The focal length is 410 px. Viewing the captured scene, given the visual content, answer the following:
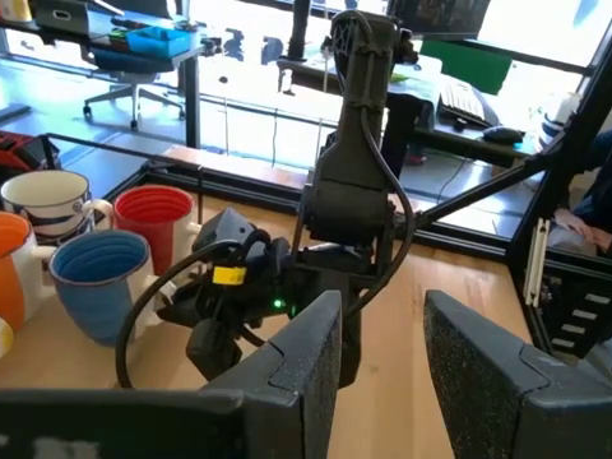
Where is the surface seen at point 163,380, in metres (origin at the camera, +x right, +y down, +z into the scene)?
(-0.159, 0.171, 0.478)

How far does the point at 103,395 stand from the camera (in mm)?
37

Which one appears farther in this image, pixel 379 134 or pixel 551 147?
pixel 551 147

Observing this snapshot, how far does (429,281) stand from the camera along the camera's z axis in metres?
0.689

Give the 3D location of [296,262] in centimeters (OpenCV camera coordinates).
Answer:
(-0.7, 2.7, 34.2)

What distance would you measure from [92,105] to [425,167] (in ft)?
8.271

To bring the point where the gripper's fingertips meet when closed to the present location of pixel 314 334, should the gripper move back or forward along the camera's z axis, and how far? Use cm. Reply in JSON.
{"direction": "back", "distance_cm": 3.1}

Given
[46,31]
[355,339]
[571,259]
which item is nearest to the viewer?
[355,339]

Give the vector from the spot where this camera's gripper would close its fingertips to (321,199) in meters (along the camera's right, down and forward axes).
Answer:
(-0.007, -0.044, 0.224)

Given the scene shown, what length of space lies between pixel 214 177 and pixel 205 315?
20.76 inches

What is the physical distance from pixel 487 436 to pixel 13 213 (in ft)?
1.666

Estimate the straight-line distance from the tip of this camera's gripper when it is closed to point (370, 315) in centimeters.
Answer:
51.2

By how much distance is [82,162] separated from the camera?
2.499 meters

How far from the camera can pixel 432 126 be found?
1.138 metres

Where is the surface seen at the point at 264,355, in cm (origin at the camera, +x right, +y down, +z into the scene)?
(-0.7, 2.1, 6.9)

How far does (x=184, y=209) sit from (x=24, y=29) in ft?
6.489

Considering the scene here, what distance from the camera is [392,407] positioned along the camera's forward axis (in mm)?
482

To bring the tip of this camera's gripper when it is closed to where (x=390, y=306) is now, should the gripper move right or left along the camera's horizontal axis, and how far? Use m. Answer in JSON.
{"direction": "right", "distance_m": 0.111}

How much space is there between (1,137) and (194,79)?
938mm

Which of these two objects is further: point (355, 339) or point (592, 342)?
point (592, 342)

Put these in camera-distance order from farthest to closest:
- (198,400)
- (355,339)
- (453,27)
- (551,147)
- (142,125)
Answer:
(142,125), (453,27), (551,147), (355,339), (198,400)

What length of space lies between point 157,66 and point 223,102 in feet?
3.416

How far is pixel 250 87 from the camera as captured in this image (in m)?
3.024

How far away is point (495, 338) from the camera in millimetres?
74

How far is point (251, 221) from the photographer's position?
764 millimetres

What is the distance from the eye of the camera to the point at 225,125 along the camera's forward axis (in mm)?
2837

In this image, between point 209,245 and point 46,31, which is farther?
point 46,31
